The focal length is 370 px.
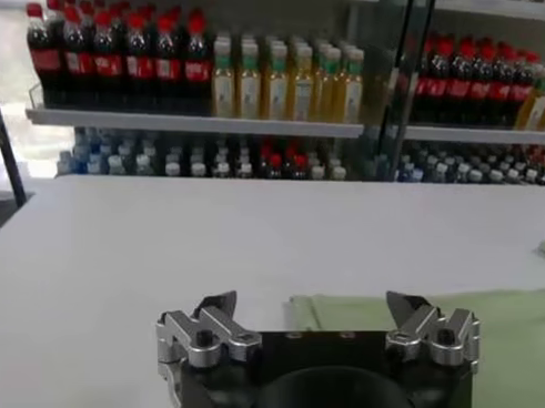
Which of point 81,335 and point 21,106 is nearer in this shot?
point 81,335

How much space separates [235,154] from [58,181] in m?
0.733

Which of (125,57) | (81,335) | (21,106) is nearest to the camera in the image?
(81,335)

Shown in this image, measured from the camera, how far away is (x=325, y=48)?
39.45 inches

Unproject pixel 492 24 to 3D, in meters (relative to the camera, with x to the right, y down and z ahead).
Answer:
(0.810, -0.660, 1.308)

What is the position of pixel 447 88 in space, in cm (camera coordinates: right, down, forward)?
(52.1, -34.4, 106.2)

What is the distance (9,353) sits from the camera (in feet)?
0.893

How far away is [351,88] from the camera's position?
101.8 cm

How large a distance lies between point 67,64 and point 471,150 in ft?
4.437

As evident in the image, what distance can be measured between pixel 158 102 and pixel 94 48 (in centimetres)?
18.5

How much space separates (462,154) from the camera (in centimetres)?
134.5

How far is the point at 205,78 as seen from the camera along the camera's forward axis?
966mm

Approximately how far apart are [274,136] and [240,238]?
82.3 centimetres

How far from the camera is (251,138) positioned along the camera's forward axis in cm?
122.2

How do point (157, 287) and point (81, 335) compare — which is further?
point (157, 287)

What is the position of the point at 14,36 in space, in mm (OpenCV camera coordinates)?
(-942, -615, 1389)

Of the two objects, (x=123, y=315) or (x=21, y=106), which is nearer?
(x=123, y=315)

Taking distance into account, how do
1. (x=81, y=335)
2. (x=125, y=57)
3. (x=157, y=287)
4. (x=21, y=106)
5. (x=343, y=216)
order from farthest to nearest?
(x=21, y=106) > (x=125, y=57) > (x=343, y=216) > (x=157, y=287) > (x=81, y=335)

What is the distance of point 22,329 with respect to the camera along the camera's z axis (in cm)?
29.1

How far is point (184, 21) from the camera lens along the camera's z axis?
43.27 inches

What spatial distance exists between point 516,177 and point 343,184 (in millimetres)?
980

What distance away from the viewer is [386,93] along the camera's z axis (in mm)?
945

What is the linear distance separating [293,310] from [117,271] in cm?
17.2
